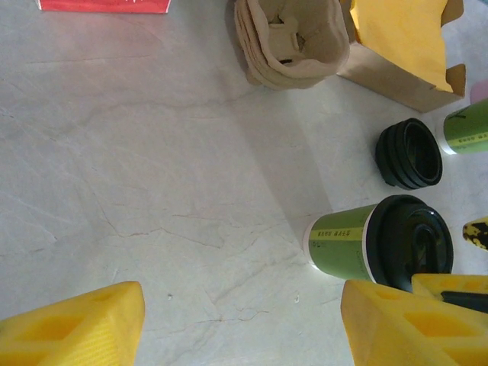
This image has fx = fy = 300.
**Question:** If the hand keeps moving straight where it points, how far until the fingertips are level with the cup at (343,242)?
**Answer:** 0.143 meters

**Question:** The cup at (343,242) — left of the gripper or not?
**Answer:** no

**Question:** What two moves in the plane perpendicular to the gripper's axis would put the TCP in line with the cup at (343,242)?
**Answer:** 0.090 meters to the right / 0.088 meters down

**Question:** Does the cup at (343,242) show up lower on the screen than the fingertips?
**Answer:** no

